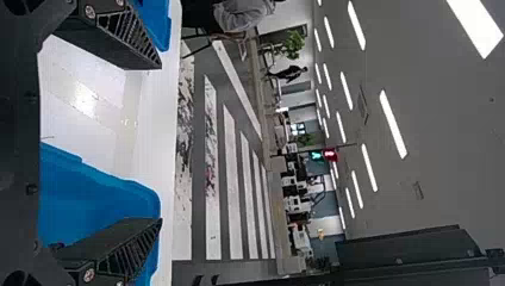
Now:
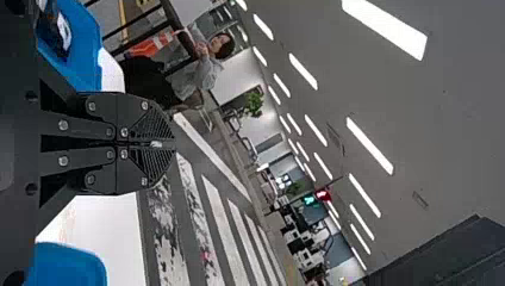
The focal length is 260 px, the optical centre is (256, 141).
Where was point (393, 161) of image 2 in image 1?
[408, 146]
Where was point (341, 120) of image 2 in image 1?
[374, 90]
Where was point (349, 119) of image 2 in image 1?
[383, 92]
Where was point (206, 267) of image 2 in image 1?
[208, 187]
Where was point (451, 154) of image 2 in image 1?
[468, 160]
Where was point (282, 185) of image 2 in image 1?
[296, 132]
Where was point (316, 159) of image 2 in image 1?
[336, 118]
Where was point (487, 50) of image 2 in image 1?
out of view
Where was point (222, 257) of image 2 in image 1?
[222, 183]
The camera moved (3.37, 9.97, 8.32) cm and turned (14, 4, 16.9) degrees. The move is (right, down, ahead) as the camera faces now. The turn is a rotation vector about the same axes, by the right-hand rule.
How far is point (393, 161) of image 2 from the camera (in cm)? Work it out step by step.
Match in image 1: (408, 146)
Lens distortion: small
Without the rotation = (408, 146) rotated by (-14, -4, -16.9) degrees = (391, 167)
Parallax in y = 167 - 161 = 6 px, too small to triangulate
Depth by eye ≈ 401.1 cm
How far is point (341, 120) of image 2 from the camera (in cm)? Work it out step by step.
Match in image 1: (374, 90)
Lens distortion: small
Without the rotation = (374, 90) rotated by (-14, -4, -16.9) degrees = (340, 126)
Parallax in y = 126 - 120 = 6 px, too small to triangulate
Depth by eye ≈ 520.0 cm
